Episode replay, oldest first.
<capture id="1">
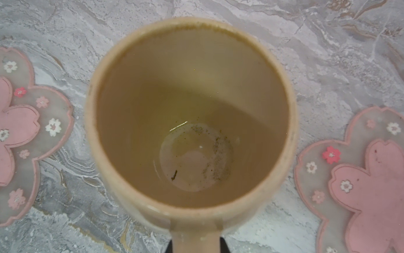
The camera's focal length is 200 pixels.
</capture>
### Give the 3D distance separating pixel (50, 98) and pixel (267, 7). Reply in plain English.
Somewhere around 23.1 cm.

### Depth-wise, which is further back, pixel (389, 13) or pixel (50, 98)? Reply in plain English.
Pixel (389, 13), it's more distant.

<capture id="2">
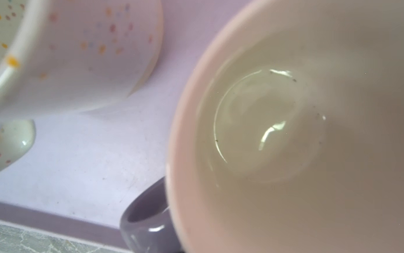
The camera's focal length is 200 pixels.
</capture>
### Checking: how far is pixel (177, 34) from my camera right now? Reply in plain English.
Depth: 12.5 cm.

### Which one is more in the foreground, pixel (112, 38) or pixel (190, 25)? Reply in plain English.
That would be pixel (112, 38).

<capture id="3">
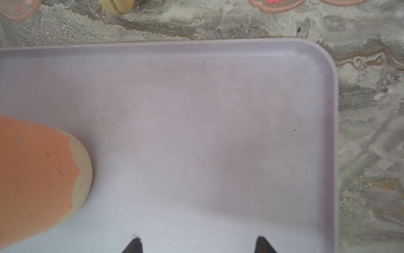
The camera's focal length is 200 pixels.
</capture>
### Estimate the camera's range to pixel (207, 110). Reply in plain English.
The camera is 18.5 cm from pixel (207, 110).

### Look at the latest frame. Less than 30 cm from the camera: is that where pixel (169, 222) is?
Yes.

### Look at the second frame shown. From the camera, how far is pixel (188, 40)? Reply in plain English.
Estimated at 12.5 cm.

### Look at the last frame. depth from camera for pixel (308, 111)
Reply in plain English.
17.2 cm or so.

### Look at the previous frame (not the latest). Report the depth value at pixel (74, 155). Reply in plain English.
I'd say 14.0 cm.

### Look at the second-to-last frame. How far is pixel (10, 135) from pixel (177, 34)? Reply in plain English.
Just about 10.4 cm.

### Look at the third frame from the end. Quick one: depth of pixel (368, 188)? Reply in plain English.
That's 17.1 cm.

